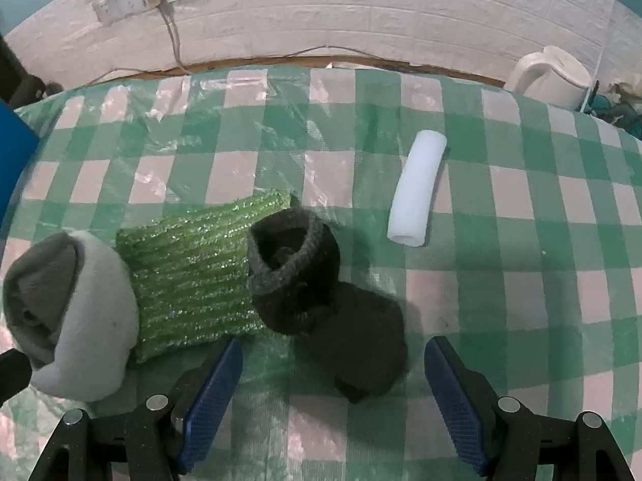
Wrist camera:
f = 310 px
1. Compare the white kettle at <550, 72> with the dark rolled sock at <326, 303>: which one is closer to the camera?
dark rolled sock
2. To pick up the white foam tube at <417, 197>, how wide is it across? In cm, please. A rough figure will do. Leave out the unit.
2
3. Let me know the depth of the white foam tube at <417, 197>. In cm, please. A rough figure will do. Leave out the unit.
16
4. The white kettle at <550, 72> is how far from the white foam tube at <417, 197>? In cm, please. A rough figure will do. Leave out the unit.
53
